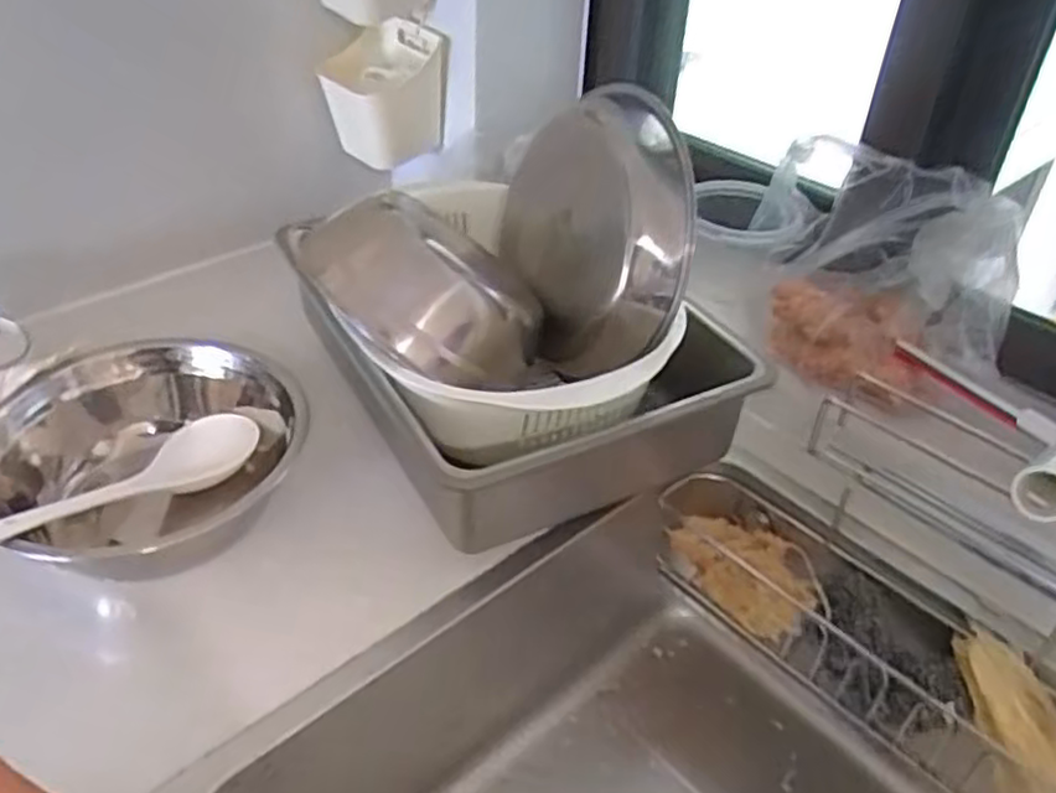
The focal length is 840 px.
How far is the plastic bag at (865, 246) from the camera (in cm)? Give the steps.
Edge pixels: (697, 184), (1002, 340)
True span ≈ 25.3 cm
Apparent span = √((1002 − 697)² + (340 − 184)²) = 343 px
Depth = focal length × true span / apparent span = 840 × 25.3 / 343 = 62.0 cm
